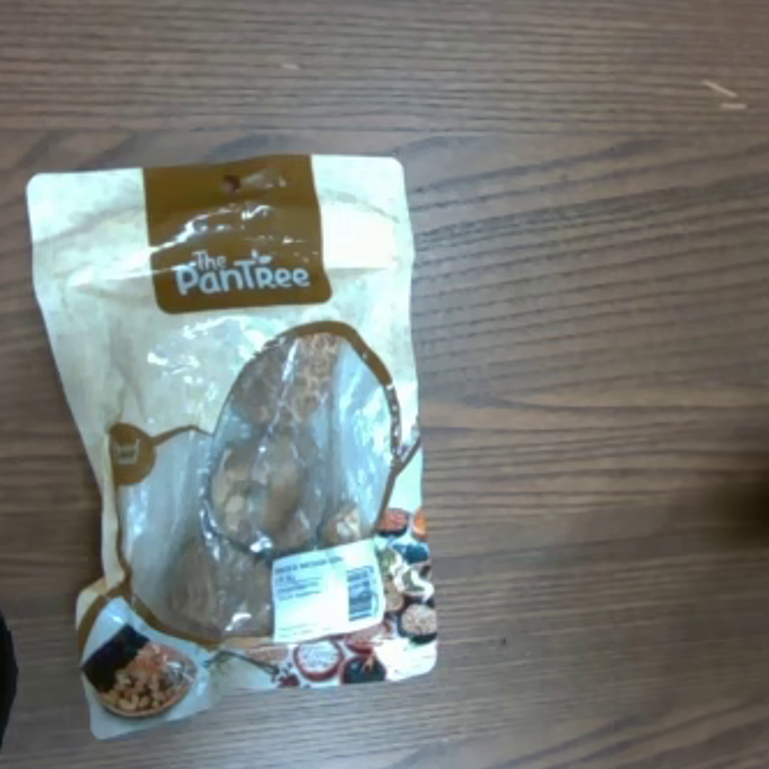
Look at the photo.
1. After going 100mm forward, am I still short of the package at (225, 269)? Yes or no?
Yes.
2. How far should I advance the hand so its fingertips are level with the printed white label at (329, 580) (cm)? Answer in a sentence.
Looking down the gripper's axis, the fingertips are behind the printed white label at (329, 580) by 17.5cm.
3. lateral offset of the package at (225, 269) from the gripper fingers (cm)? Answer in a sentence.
With respect to the gripper tips, the lateral displacement of the package at (225, 269) is 6.7cm left.
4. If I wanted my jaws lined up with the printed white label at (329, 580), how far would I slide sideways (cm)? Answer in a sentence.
The left/right displacement of the printed white label at (329, 580) relative to the tool tip is 2.8cm left.
